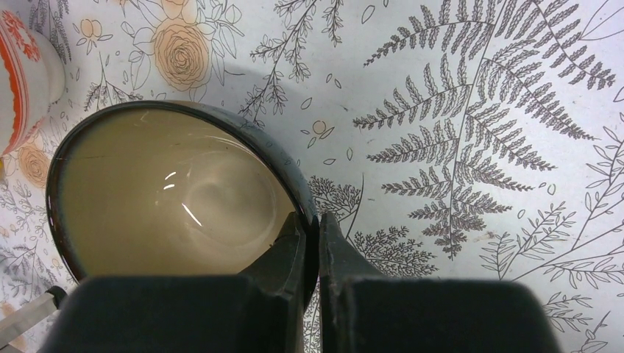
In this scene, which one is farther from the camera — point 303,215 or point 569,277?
point 569,277

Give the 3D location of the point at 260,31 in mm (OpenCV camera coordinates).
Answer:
(-28, -77, 164)

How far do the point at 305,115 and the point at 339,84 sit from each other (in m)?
0.025

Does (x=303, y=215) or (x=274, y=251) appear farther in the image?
(x=303, y=215)

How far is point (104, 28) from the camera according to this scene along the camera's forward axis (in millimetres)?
195

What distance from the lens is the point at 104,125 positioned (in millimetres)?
133

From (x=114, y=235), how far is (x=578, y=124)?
0.726 feet

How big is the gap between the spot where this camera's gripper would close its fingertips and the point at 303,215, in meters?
0.027

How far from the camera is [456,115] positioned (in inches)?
5.79

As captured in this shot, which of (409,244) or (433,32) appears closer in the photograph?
(433,32)

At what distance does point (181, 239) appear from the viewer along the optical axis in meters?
0.180

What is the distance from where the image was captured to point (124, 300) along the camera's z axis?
1.26 inches

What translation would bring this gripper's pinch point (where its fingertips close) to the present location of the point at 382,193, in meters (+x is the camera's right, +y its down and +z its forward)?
(0.037, -0.011, 0.021)

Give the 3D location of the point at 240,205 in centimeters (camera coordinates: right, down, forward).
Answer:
(-4.3, 1.5, 18.2)

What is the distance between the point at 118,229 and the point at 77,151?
0.046 m

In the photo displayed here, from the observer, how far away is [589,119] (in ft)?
0.431

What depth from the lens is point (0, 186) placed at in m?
0.285

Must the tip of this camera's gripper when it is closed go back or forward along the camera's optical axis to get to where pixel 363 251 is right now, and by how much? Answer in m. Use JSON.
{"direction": "forward", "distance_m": 0.037}

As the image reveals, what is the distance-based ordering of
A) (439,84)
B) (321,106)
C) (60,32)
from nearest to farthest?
(439,84) < (321,106) < (60,32)

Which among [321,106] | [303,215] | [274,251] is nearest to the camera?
[274,251]

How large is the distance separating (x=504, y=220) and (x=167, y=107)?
0.527 feet

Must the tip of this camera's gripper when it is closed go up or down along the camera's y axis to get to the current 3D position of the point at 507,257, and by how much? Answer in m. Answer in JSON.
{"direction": "down", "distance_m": 0.021}

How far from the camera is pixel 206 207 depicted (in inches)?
7.23

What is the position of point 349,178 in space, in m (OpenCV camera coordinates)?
(0.019, -0.001, 0.174)

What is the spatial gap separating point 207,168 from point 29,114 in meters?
0.108

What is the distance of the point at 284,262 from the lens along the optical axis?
0.087 metres

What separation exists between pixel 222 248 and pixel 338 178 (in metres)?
0.079
